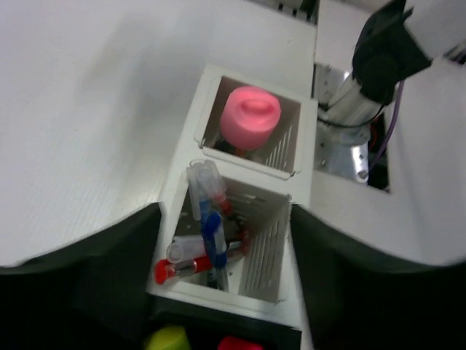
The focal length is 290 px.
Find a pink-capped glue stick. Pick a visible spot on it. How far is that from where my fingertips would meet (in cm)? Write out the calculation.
Where the fingertips would meet: pixel (222, 210), depth ≈ 14.9 cm
Pink-capped glue stick: pixel (249, 117), depth ≈ 20.9 cm
Forward = object depth - fingertip depth = 20.9 - 14.9 = 6.0 cm
Right of the fingertips ≈ 1.7 cm
Down from the fingertips ≈ -6.0 cm
Total distance = √(forward² + right² + down²) = √(6.0² + 1.7² + (-6.0)²) = 8.7 cm
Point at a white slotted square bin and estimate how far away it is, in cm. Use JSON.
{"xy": [263, 249], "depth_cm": 23.6}
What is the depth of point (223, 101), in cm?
25.2
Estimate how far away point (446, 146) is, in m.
0.469
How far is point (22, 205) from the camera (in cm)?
28.1
